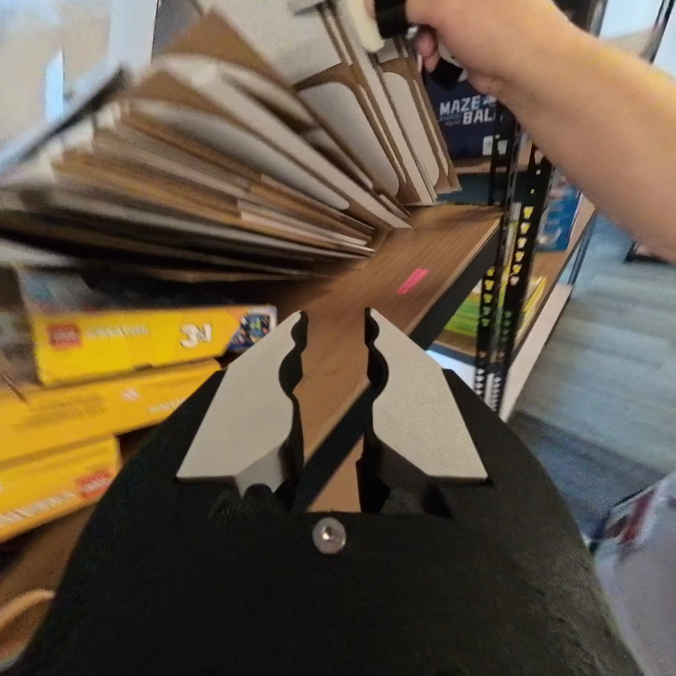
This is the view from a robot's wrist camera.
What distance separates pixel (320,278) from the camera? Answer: about 40.2 centimetres
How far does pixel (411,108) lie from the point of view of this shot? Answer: about 30.2 centimetres
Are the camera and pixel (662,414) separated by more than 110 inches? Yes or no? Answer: no
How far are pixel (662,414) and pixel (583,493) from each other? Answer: about 51.5 centimetres
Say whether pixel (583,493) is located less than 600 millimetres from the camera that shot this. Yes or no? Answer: no
